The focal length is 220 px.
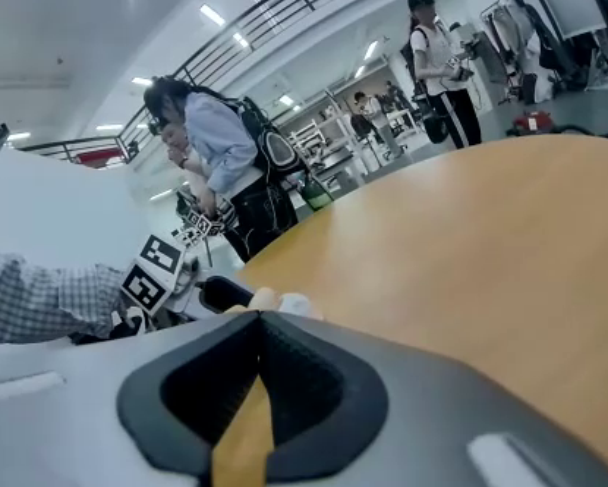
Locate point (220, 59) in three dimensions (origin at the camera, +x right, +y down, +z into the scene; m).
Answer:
(-1.368, -3.173, 2.851)

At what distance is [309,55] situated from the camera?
8.948ft

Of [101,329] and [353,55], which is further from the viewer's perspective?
[353,55]

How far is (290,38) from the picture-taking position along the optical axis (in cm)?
241.7

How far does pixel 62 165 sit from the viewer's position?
1.64 m

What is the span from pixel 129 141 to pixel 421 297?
596.3 cm

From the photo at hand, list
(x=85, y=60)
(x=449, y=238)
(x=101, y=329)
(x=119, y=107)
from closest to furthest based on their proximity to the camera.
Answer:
1. (x=101, y=329)
2. (x=449, y=238)
3. (x=85, y=60)
4. (x=119, y=107)

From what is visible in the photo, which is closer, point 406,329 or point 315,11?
point 406,329

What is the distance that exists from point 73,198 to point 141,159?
2.63 meters

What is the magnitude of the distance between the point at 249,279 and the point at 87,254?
2.46 meters

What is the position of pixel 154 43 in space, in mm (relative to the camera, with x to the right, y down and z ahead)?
(-2672, -3651, 2480)

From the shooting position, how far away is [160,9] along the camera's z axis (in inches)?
76.53

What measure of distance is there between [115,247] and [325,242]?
2.79m

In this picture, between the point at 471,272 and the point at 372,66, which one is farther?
the point at 372,66

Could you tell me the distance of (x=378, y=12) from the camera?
2.19m

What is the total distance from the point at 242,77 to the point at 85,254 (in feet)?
11.04

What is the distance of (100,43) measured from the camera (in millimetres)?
1823

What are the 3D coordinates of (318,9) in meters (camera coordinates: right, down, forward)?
(0.361, -3.283, 2.154)

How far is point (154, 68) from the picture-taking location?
287.5 centimetres

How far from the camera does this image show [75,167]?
5.969 ft

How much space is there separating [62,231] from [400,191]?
2936mm

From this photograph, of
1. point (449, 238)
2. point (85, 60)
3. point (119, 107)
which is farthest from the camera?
point (119, 107)

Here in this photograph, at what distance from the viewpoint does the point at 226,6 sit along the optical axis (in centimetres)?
235.5
